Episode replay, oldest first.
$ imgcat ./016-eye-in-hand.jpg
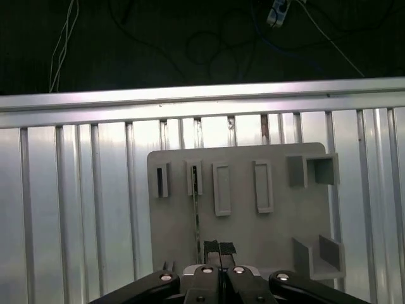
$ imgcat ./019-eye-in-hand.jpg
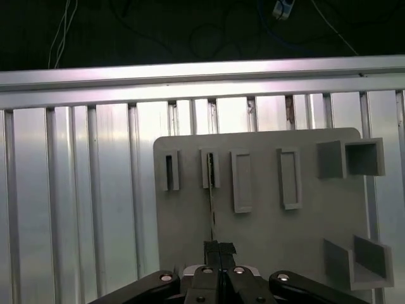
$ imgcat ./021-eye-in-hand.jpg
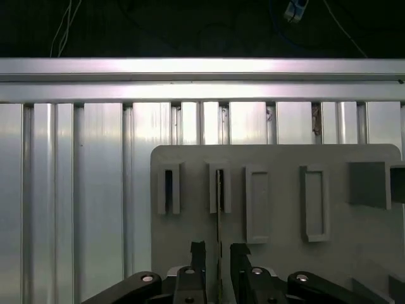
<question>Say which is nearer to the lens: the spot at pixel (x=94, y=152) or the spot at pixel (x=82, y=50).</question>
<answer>spot at pixel (x=94, y=152)</answer>
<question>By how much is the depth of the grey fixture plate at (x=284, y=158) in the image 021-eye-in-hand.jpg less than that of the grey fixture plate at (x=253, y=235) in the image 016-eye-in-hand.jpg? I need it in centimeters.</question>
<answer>8.3</answer>
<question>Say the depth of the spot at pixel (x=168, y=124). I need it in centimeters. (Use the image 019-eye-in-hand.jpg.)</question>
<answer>25.1</answer>
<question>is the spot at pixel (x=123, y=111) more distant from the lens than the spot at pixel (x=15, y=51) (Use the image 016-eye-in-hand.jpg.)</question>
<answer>no</answer>
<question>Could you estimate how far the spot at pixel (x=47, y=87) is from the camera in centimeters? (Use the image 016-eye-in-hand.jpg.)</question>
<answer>109.4</answer>
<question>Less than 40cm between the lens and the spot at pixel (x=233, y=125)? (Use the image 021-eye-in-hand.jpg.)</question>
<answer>yes</answer>
